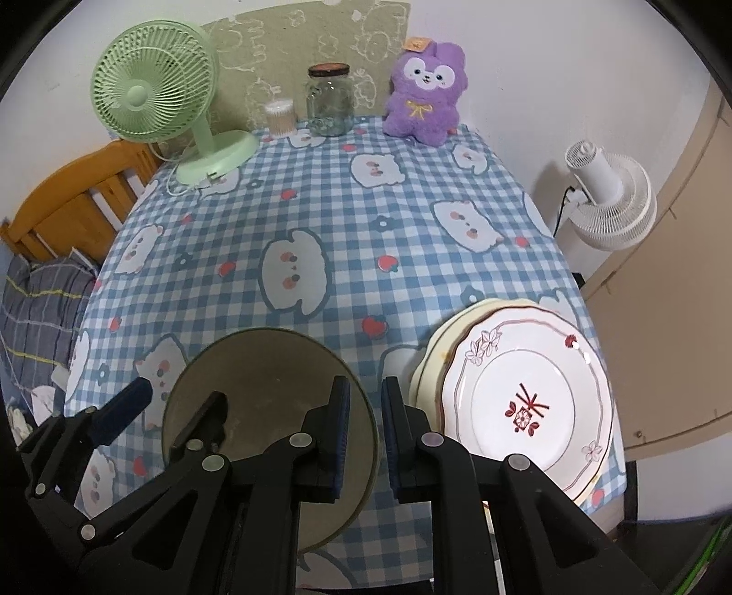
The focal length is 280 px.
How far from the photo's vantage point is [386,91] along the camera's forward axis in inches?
17.30

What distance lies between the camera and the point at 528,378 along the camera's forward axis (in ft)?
0.711

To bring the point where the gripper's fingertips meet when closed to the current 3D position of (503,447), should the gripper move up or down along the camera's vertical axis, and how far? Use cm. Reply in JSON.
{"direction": "down", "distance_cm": 7.1}

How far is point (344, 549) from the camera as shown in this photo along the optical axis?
0.171 meters

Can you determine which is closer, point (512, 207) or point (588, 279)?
point (512, 207)

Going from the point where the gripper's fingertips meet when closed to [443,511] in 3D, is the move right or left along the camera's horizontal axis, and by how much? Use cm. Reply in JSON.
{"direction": "right", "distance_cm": 1.6}

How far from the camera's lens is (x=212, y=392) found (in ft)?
0.445

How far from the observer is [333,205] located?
0.351m

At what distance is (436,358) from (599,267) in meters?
1.315

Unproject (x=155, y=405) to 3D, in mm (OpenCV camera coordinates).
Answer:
(-215, 94, 221)

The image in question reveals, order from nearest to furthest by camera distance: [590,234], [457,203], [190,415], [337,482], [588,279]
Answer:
[337,482] → [190,415] → [457,203] → [590,234] → [588,279]

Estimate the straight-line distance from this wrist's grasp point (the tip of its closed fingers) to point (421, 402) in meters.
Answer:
0.082

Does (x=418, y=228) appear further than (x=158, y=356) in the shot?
Yes

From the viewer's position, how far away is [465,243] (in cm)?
32.2

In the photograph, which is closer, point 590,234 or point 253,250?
point 253,250

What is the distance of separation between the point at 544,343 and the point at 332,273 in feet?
0.739

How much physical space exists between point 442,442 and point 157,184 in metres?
0.614

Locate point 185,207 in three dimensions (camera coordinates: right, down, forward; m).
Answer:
(-0.285, -0.170, 0.360)

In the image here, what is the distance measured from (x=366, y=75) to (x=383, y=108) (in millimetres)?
86

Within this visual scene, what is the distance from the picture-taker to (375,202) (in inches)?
13.94

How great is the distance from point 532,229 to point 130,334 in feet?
1.818

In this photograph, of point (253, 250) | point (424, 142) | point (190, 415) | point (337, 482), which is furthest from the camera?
point (424, 142)

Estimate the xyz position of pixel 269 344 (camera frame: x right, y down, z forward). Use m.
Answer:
(-0.050, 0.016, 0.142)

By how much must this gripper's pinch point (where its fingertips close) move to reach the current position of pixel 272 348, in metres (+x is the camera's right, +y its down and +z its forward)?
(-0.049, -0.018, 0.013)

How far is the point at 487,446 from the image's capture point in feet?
0.622

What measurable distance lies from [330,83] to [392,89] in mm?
160

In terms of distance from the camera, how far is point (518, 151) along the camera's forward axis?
1.852 ft
